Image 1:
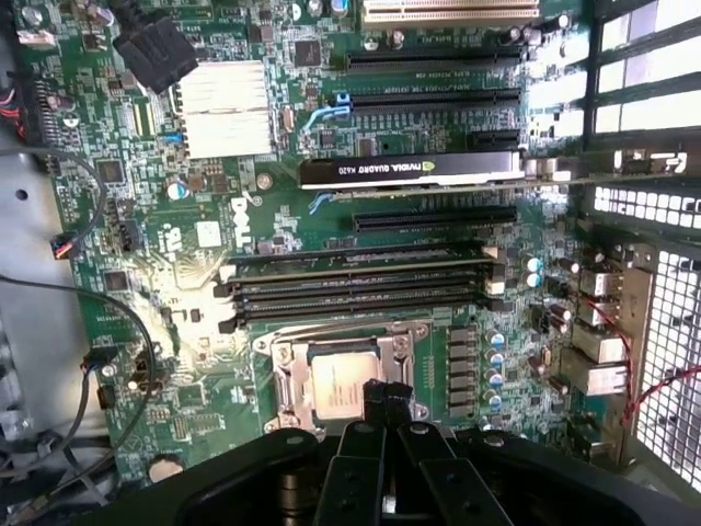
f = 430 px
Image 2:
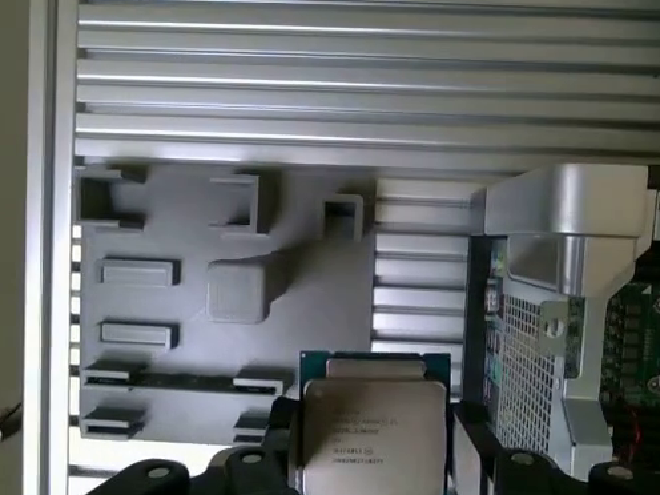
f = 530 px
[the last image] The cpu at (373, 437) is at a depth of 13.9 centimetres.
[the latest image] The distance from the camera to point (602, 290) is 21.7 centimetres.
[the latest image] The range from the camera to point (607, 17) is 38.1 centimetres.
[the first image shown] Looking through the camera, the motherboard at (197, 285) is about 23.9 centimetres away.
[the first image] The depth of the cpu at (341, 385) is 25.3 centimetres.
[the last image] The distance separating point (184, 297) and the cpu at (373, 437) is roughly 26.8 centimetres.
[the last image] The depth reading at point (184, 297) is 37.9 centimetres.
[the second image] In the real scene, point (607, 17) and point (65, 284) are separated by 44.4 centimetres, point to point.
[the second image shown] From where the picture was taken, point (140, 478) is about 9.4 centimetres away.
